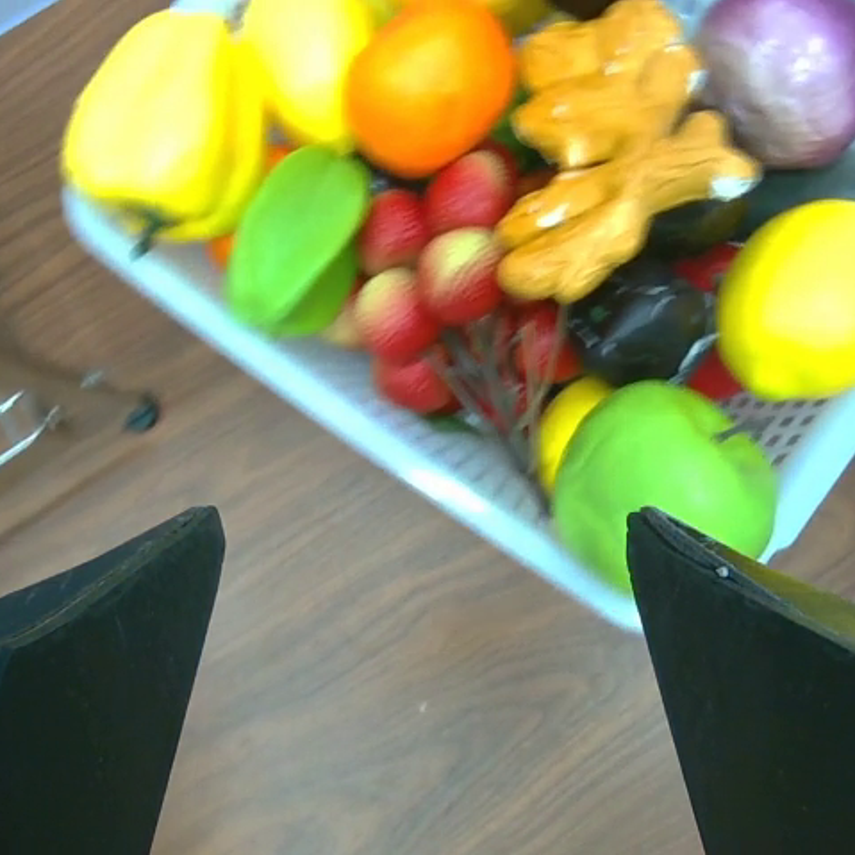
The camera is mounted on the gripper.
Query: Which direction, right or left, would a robot push the yellow toy pepper to get it to the orange toy fruit at <431, 86>?
(A) left (B) right
Result: B
Query: Given a maximum jaw aperture of 20 cm, is the yellow toy pepper too wide to be grasped between the jaws?
(A) No (B) Yes
Result: A
